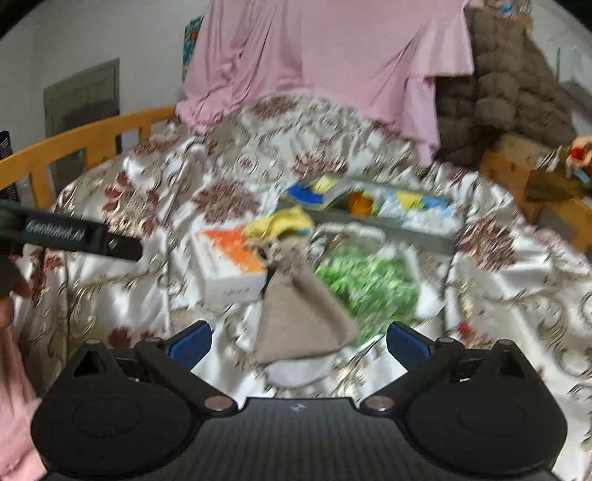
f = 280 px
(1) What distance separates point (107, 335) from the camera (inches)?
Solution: The camera is 8.9 inches from point (107, 335).
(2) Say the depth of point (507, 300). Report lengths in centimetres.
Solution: Roughly 32.0 centimetres from the viewpoint.
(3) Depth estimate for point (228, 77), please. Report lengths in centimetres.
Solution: It's roughly 105.4 centimetres from the lens.
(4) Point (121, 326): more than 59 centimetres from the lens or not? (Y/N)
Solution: N.
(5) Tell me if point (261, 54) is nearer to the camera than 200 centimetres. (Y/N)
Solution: Y.
